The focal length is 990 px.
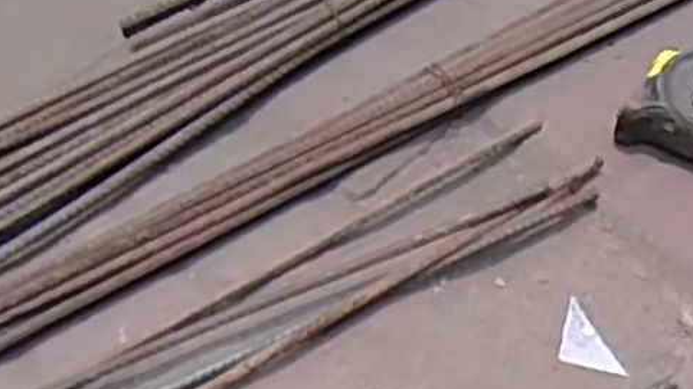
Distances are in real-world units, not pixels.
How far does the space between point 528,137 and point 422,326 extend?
146 millimetres

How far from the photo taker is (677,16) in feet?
2.19

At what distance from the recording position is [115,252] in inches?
23.69

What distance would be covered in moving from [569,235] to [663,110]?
9.7 centimetres

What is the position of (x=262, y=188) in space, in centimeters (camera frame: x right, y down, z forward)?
(-5.1, -0.4, 61.8)

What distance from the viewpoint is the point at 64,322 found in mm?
597

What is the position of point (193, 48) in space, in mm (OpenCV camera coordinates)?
(-104, -100, 675)

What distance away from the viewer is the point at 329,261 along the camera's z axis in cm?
60.4

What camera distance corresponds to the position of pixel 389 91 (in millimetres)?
651

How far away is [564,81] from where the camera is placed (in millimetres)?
656

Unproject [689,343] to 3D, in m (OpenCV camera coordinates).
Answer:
(0.200, 0.087, 0.570)

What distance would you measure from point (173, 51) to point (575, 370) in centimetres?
33.7

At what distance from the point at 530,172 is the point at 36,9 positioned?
38.5 centimetres

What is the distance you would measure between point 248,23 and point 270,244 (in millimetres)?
159

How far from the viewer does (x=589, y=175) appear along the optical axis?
24.19 inches

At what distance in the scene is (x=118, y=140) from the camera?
650 millimetres

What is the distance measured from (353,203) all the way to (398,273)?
0.225ft

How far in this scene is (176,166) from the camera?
65.7 cm
